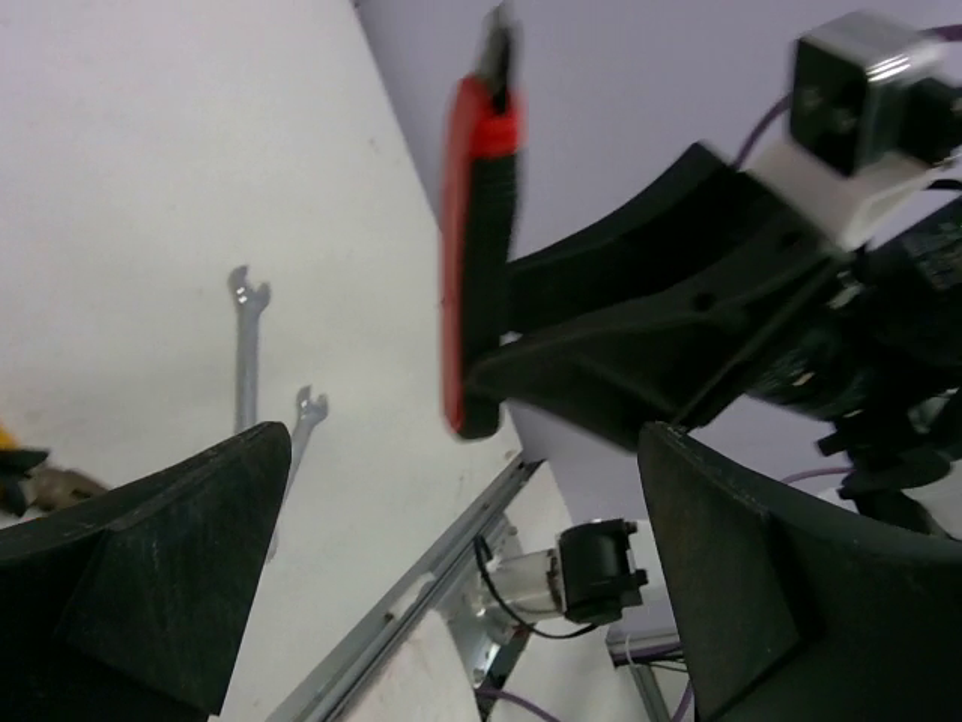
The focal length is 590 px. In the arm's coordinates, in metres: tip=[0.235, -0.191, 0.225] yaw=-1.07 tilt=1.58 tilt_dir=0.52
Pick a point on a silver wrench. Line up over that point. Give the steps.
Silver wrench: pixel (251, 300)
Spot straight below the gripper: left of the picture
Gap right in the picture ≈ 0.069 m
Gap up in the picture ≈ 0.245 m
Picture right, in the arm's axes = (cos(yaw), sin(yaw)) = (cos(-1.07), sin(-1.07)) = (0.480, -0.877)
Picture up, in the arm's axes = (-sin(yaw), cos(yaw)) = (0.877, 0.480)
Move = gap right * picture right + gap up * picture up = 0.069 * (0.480, -0.877) + 0.245 * (0.877, 0.480) = (0.248, 0.057) m
Target = tip + move = (0.235, -0.191) + (0.248, 0.057) = (0.483, -0.134) m
Distance to move = sqrt(0.248^2 + 0.057^2) = 0.254 m
Lined up to begin with (within 0.02 m)? 0.254 >= 0.02, so no
